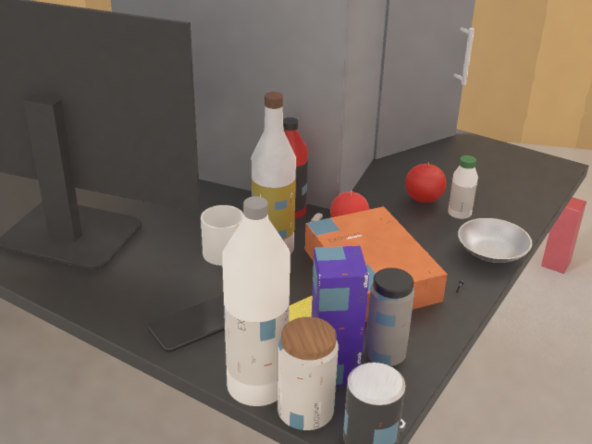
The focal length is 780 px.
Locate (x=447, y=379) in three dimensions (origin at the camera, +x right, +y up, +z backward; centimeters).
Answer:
(22.7, -23.7, -117.6)

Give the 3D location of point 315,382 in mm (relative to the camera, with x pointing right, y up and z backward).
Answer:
(26, -208, -1015)

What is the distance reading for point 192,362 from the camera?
117.7cm

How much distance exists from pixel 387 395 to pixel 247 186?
2.344 ft

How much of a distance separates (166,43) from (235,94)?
0.334 metres

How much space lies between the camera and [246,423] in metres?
1.107

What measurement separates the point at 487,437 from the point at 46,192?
147.0cm

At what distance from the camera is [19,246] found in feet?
4.595

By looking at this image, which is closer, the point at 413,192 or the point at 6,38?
the point at 6,38

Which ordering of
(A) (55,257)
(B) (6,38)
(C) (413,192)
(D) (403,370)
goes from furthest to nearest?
(C) (413,192) → (A) (55,257) → (B) (6,38) → (D) (403,370)

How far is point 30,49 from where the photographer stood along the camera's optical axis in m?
1.255

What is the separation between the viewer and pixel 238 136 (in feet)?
5.053

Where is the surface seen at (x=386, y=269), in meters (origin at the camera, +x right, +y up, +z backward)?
(0.131, -0.069, -1.137)

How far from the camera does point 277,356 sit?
107.0cm

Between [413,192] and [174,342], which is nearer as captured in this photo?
[174,342]

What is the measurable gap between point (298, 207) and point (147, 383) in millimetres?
1123

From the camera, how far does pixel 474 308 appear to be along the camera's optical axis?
51.05 inches

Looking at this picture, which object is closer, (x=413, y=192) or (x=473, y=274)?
(x=473, y=274)

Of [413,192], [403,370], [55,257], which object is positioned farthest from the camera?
[413,192]

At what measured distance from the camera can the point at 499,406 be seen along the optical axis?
2337 millimetres

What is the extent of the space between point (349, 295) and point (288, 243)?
360 mm

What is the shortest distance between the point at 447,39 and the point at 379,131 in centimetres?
24.0

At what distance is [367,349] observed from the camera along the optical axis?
1178mm
